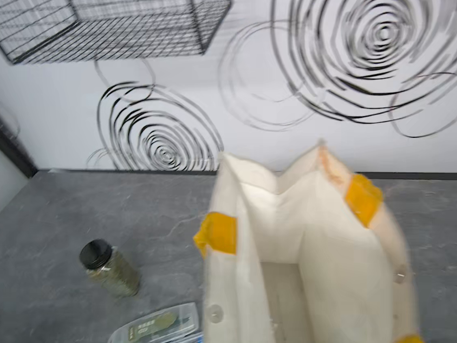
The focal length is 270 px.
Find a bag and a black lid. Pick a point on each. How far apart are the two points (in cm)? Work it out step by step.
Bag: pixel (310, 304), depth ≈ 39.1 cm
Black lid: pixel (96, 252), depth ≈ 39.7 cm
Gap across the image ≈ 31.8 cm
Depth gap = 39.7 - 39.1 = 0.6 cm
Distance = sqrt(gap across the image^2 + depth gap^2) = sqrt(31.8^2 + 0.6^2) = 31.8 cm
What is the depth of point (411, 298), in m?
0.211
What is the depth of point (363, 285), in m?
0.301
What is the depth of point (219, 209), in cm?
27.3
